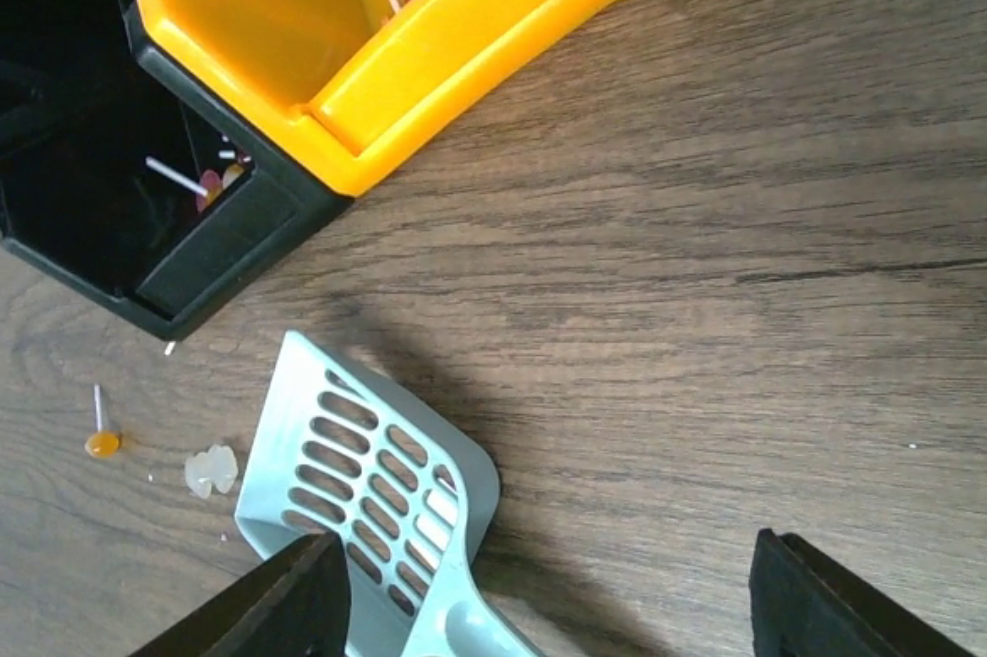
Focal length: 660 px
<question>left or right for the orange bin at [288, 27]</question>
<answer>Left</answer>
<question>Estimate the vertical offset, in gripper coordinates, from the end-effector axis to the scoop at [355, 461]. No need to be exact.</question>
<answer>Down 8 centimeters</answer>
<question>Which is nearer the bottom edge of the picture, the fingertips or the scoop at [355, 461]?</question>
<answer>The fingertips</answer>
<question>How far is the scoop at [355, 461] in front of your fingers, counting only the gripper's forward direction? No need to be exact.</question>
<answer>13 centimeters</answer>
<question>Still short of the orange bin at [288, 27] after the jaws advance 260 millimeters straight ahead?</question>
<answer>Nope</answer>
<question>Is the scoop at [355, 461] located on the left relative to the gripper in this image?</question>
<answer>Yep</answer>
